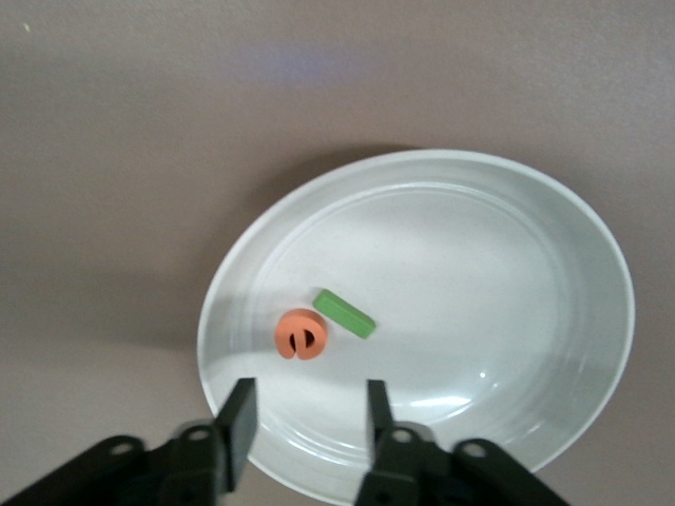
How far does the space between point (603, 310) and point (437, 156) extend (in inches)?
4.41

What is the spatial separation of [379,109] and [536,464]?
0.201 metres

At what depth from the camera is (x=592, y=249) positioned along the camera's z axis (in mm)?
173

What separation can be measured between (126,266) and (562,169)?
0.670 feet

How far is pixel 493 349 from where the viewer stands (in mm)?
212

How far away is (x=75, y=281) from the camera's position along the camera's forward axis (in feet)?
0.632

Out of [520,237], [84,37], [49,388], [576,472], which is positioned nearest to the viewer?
[84,37]

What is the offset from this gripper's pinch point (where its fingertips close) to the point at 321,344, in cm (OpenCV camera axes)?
(0.2, -1.7, 3.3)

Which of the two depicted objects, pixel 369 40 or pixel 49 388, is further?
pixel 49 388

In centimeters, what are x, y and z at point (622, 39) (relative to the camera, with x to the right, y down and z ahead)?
(11.2, -8.5, 16.0)

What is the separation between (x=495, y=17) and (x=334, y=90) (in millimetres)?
67

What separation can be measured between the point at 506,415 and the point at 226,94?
21.6cm

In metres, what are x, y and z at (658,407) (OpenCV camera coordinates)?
(0.186, 0.089, 0.236)

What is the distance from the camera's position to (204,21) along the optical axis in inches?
6.01

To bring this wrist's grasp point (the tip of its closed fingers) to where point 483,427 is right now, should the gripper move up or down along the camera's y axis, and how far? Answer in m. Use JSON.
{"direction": "down", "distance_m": 0.038}

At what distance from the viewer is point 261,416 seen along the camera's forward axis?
0.698 feet

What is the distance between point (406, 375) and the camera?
0.715 ft

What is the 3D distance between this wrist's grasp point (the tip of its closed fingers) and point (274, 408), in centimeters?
6.2

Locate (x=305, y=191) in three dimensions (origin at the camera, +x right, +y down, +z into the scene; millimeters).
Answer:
(-13, -24, 153)

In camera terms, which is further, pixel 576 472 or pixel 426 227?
pixel 576 472

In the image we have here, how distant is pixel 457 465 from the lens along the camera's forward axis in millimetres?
105

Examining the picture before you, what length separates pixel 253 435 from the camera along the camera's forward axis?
0.157 m

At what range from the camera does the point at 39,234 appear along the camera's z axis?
0.183 m

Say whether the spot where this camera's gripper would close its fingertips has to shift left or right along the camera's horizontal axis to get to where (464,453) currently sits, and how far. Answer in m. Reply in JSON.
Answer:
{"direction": "right", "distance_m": 0.043}

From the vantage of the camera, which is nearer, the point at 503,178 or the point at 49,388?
the point at 503,178

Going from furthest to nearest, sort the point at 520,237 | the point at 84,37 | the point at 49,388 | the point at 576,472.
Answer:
1. the point at 576,472
2. the point at 49,388
3. the point at 520,237
4. the point at 84,37

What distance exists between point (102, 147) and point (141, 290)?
2.67 inches
